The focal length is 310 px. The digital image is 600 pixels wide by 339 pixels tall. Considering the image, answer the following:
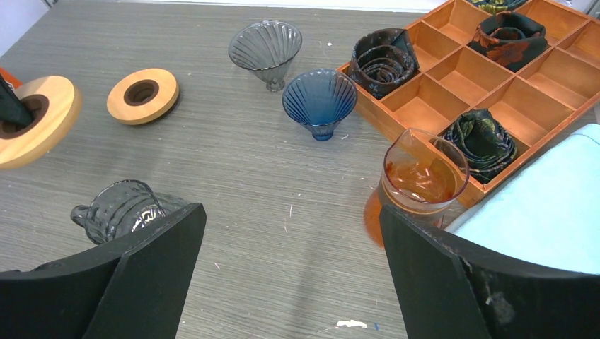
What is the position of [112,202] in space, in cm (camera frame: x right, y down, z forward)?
(-19.5, 3.1, 32.3)

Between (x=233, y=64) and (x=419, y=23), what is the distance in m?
0.321

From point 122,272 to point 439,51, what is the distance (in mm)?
539

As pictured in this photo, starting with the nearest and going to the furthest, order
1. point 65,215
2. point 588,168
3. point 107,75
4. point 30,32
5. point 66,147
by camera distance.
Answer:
1. point 588,168
2. point 65,215
3. point 66,147
4. point 107,75
5. point 30,32

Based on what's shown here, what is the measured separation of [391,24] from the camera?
0.561m

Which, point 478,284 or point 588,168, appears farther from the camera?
point 588,168

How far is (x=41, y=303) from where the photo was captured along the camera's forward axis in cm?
5.5

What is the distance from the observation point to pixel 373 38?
44.2 cm

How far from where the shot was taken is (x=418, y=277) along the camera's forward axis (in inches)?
4.10

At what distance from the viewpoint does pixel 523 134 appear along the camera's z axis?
41.2 centimetres

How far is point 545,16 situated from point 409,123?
0.290 metres

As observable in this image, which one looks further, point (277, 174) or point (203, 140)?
point (203, 140)

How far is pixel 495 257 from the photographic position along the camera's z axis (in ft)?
0.267

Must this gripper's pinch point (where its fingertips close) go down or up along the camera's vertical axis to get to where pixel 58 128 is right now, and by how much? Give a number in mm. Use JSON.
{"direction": "up", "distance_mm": 64}

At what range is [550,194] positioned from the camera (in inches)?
12.50

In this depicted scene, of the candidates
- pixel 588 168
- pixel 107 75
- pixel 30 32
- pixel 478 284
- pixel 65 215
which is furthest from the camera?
pixel 30 32

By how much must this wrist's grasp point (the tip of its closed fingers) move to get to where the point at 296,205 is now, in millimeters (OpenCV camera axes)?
(3, 24, 254)

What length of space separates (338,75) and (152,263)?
362 millimetres

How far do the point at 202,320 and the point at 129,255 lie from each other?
306 mm

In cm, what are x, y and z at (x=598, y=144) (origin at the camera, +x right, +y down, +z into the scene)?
(32.8, -3.2, 32.9)

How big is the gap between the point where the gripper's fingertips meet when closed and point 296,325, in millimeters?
236

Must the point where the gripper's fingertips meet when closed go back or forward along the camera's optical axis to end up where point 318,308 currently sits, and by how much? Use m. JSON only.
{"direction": "forward", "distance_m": 0.189}

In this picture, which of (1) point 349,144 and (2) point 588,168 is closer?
(2) point 588,168

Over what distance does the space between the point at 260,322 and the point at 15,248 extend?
1.197 feet

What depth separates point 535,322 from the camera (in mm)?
56

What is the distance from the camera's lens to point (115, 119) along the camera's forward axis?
492mm

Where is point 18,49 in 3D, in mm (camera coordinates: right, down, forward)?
(-610, -272, 665)
